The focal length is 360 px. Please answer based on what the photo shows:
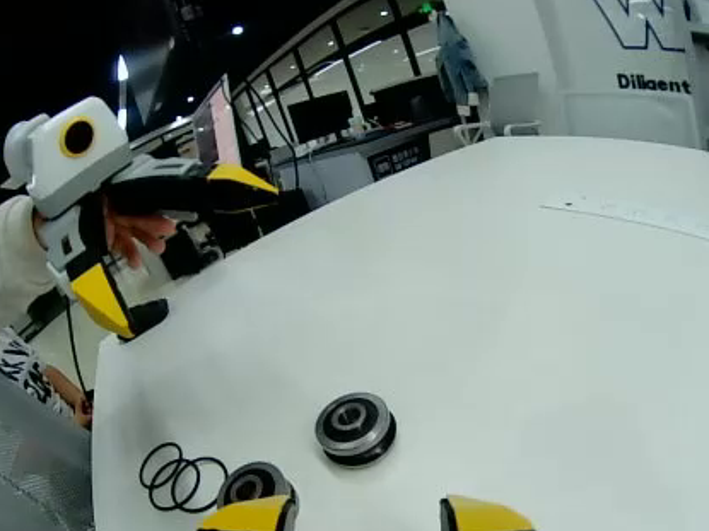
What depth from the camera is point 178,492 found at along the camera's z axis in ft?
0.587

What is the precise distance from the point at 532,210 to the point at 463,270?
0.165m

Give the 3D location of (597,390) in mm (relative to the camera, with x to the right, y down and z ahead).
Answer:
(134, 62, 157)

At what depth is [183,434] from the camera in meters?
0.233

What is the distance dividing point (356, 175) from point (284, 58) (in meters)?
3.572

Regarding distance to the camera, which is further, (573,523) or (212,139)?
(212,139)

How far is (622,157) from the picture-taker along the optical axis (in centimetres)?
55.5

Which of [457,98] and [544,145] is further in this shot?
[457,98]

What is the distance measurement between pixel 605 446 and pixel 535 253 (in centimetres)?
21.5

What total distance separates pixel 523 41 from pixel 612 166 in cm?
194.7

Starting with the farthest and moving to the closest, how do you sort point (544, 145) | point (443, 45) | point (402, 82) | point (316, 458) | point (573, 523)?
point (402, 82) → point (443, 45) → point (544, 145) → point (316, 458) → point (573, 523)

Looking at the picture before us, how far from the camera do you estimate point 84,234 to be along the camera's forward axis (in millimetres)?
173

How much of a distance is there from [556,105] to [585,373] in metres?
2.284

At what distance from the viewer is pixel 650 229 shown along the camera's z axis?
290mm

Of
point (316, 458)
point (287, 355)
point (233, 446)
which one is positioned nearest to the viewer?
point (316, 458)

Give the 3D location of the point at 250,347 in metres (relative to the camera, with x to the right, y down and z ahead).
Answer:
(-0.097, 0.074, 0.319)

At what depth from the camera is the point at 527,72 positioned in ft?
6.241

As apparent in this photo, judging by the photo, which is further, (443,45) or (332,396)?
(443,45)

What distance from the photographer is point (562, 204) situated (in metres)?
0.403

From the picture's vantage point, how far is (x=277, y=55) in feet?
14.601

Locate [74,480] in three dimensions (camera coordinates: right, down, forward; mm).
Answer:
(-259, 179, 209)

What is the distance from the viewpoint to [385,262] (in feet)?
1.295

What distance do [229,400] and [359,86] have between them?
4.435m
